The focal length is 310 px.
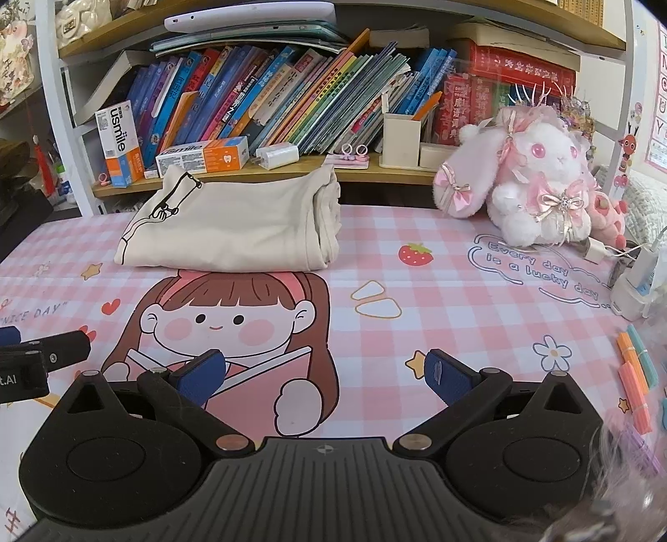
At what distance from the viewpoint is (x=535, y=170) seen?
0.28 meters

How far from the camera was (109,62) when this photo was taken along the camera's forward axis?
1.323 ft

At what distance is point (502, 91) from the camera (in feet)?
1.11

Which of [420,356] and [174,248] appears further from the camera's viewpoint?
[174,248]

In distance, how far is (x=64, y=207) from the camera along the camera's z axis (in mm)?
525

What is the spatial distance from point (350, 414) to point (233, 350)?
0.343 feet

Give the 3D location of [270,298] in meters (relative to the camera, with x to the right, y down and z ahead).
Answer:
(-0.047, 0.018, 0.279)

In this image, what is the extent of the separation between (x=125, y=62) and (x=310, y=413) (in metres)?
0.55

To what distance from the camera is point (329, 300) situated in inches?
10.84

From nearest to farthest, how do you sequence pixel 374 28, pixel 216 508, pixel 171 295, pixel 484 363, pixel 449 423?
pixel 216 508 → pixel 449 423 → pixel 484 363 → pixel 171 295 → pixel 374 28

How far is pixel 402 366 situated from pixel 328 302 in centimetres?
8.9

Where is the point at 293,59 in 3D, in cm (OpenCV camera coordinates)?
(-4.3, -32.5, 37.9)

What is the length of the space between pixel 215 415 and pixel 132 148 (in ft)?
1.50

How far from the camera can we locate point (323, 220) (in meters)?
0.29

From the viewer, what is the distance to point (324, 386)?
21.0 centimetres

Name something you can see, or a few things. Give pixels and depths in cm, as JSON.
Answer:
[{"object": "cream square pen holder", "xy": [402, 139], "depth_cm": 38.4}, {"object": "wooden shelf", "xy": [375, 173], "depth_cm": 40.0}, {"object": "cartoon girl", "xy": [225, 321], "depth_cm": 26.0}, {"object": "garment", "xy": [234, 225], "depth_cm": 30.5}, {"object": "fluffy white-and-pink plush rabbit", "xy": [530, 179], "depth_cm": 28.6}]

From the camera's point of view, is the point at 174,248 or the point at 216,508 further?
the point at 174,248

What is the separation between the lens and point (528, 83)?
32.2 cm
